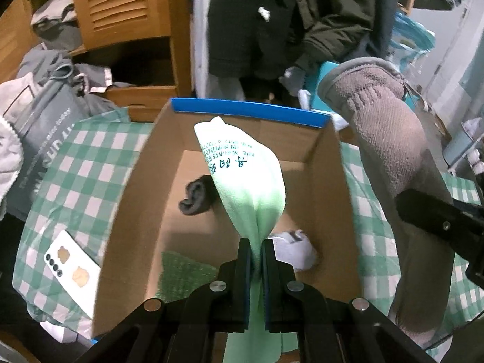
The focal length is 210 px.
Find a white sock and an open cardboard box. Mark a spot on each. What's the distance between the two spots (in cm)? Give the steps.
White sock: at (293, 251), depth ~ 23.7 cm
Open cardboard box: at (338, 206), depth ~ 21.9 cm
Gap in the image plane ~ 7.1 cm
Depth gap = 23.7 - 21.9 = 1.8 cm
Distance = sqrt(gap in the image plane**2 + depth gap**2) = sqrt(7.1**2 + 1.8**2) = 7.3 cm
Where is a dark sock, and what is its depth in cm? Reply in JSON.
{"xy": [196, 195], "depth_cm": 27.3}
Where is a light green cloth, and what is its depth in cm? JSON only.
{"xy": [251, 182], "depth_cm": 13.0}
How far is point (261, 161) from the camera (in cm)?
13.9
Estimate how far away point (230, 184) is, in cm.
12.7
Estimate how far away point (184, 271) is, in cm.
22.8
